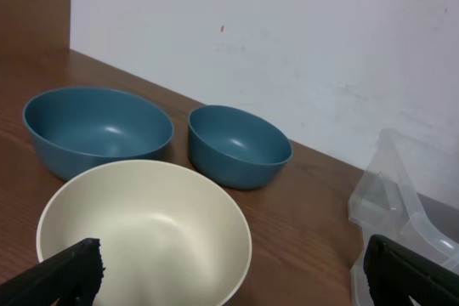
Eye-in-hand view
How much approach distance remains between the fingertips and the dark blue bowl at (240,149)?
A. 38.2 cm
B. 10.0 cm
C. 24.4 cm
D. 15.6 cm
A
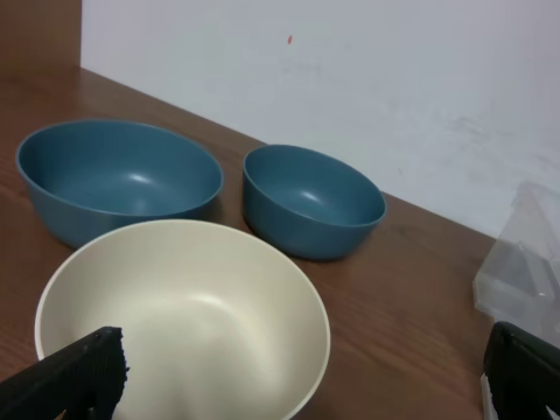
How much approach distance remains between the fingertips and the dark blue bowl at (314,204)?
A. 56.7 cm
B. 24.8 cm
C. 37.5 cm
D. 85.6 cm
C
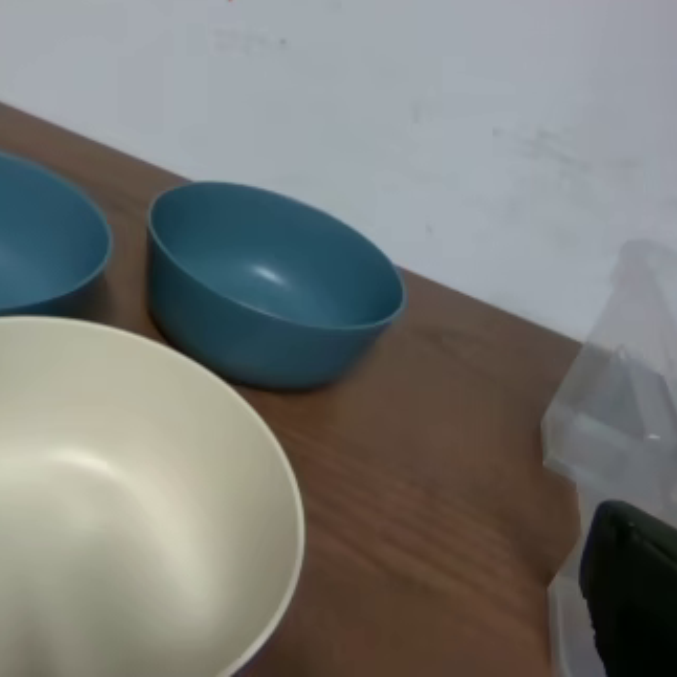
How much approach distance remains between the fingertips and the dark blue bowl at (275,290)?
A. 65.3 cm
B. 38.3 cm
B
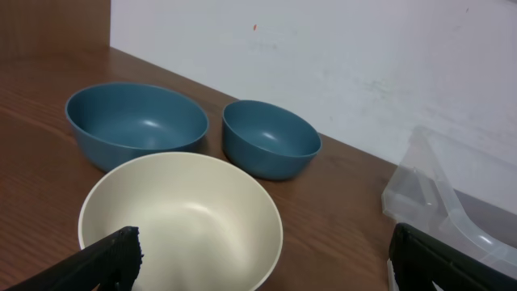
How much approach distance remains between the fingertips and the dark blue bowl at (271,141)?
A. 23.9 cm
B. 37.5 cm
B
